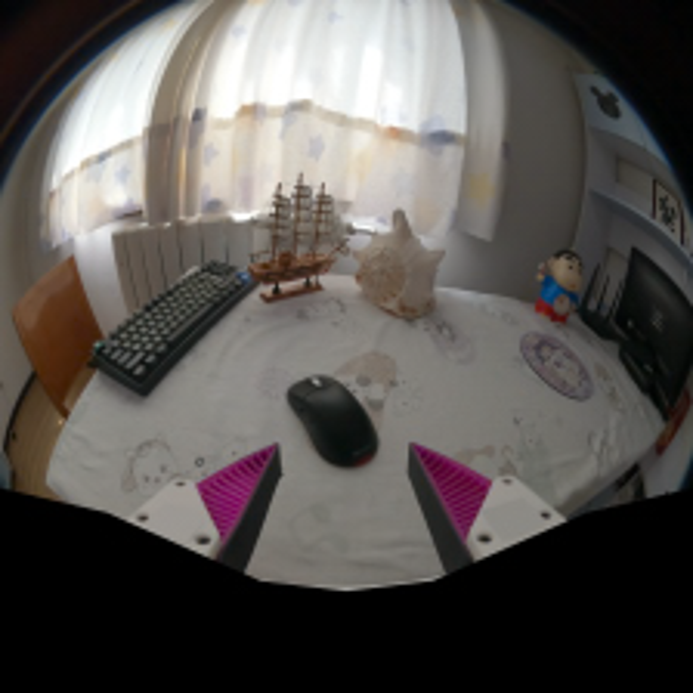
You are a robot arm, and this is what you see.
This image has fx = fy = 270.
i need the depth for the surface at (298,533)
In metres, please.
0.189 metres
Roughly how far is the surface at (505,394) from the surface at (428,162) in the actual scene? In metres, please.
0.602 metres
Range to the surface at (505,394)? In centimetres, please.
36.5 centimetres
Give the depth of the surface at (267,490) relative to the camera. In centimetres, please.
11.4 centimetres
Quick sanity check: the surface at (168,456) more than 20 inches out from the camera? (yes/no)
no
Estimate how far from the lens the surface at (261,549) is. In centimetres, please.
16.9 centimetres
